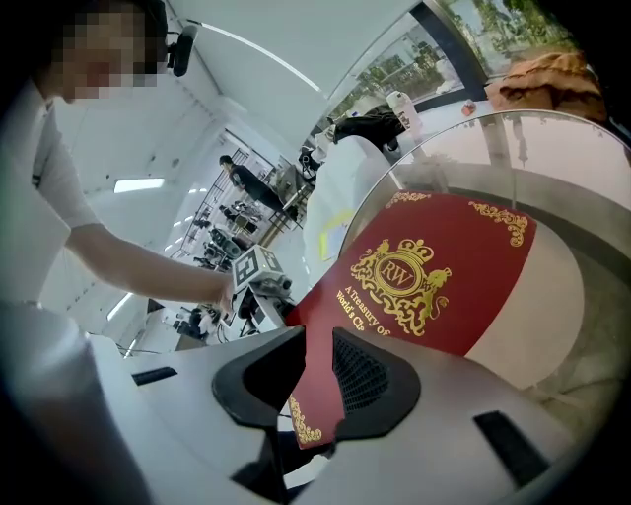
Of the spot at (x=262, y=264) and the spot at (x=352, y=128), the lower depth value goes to the spot at (x=262, y=264).
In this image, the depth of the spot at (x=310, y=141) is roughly 1789 mm.
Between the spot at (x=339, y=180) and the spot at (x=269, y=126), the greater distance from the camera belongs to the spot at (x=269, y=126).
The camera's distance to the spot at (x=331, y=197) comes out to 985 mm.
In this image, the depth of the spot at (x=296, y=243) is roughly 2084 mm.
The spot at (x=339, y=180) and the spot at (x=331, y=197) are 186 mm apart.
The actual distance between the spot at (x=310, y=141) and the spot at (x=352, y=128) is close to 1614 mm.
